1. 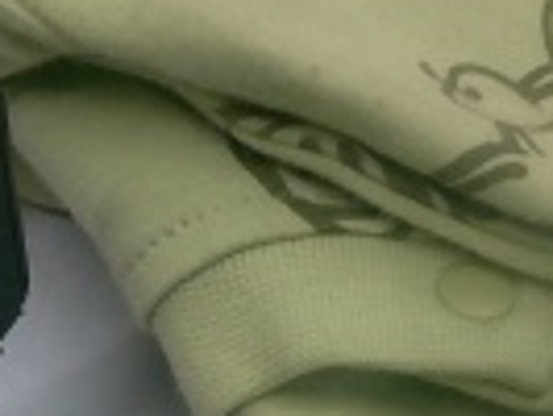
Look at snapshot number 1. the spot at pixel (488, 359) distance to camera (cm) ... 8
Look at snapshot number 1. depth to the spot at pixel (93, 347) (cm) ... 13
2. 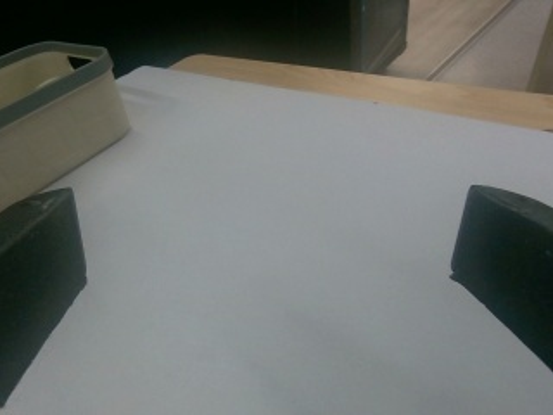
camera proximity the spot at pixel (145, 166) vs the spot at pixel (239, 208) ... spot at pixel (239, 208)
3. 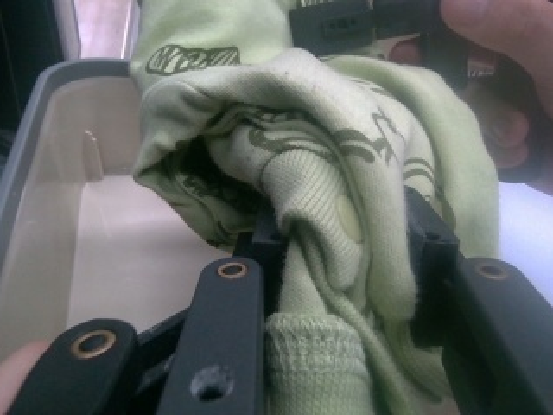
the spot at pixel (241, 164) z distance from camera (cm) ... 9
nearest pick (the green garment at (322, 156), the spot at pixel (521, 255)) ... green garment at (322, 156)
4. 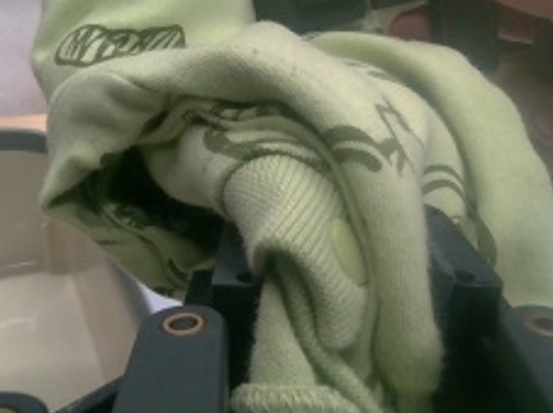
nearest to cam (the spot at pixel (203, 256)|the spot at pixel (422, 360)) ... spot at pixel (422, 360)
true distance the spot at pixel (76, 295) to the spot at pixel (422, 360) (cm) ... 27
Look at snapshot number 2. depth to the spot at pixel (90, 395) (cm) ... 19
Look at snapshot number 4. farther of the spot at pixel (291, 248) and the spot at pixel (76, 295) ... spot at pixel (76, 295)
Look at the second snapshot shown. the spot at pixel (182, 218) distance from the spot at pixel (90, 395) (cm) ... 14
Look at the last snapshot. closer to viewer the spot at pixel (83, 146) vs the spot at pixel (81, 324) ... spot at pixel (83, 146)
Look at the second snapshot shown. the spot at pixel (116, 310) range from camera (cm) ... 23
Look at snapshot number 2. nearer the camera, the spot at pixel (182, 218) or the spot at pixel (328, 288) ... spot at pixel (328, 288)
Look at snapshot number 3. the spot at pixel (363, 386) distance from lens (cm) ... 7
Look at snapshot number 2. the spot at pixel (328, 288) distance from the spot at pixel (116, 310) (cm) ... 14
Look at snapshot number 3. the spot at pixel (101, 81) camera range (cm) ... 26
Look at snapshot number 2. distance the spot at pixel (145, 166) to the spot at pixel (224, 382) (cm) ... 24
